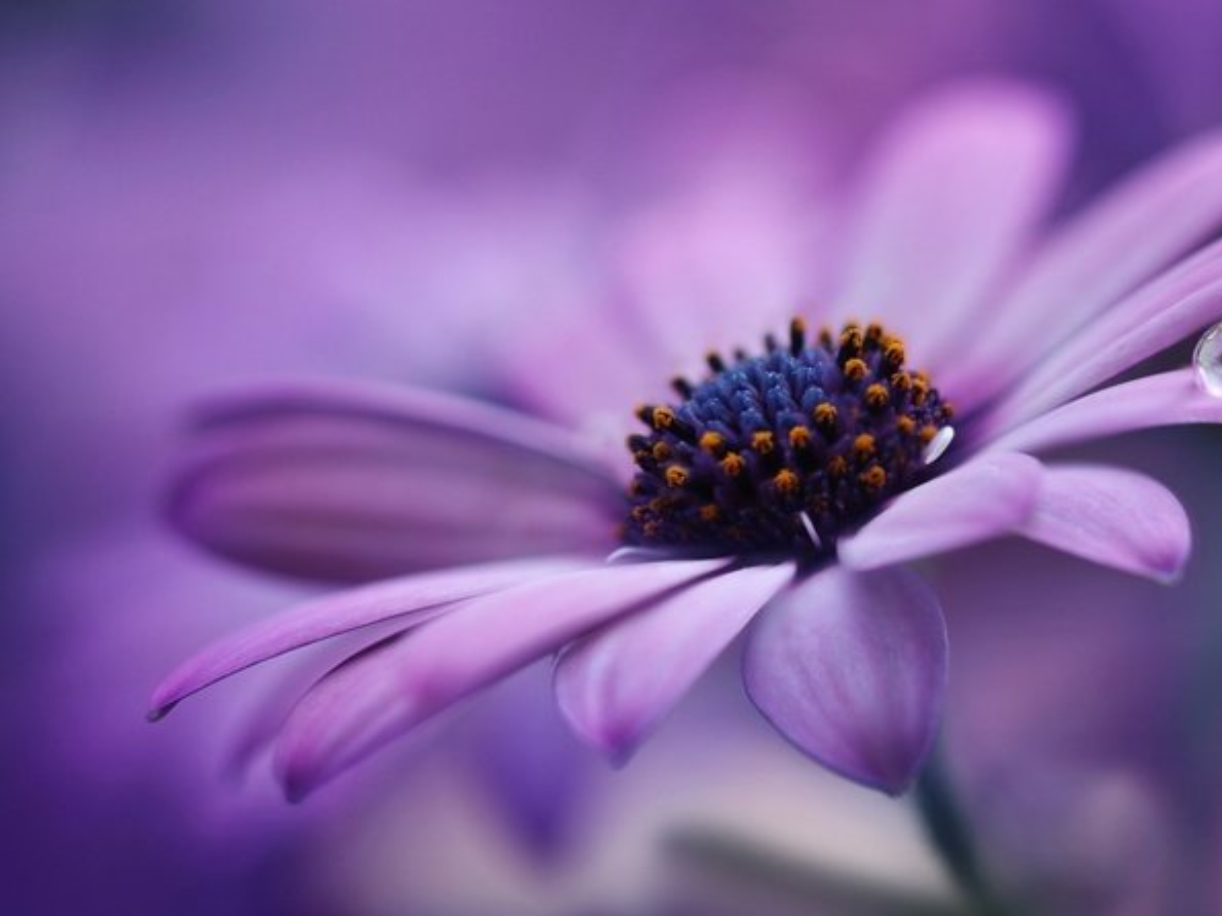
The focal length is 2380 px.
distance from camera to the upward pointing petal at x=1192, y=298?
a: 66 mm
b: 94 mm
b
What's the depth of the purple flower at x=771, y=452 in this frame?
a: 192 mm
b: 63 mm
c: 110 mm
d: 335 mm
c
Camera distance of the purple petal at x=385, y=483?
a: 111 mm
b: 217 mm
a
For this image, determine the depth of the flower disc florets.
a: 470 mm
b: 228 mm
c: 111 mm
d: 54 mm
c
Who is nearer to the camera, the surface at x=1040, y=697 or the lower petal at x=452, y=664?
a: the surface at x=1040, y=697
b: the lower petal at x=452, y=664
b
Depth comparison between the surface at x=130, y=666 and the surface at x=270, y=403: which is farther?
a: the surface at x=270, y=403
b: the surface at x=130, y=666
b
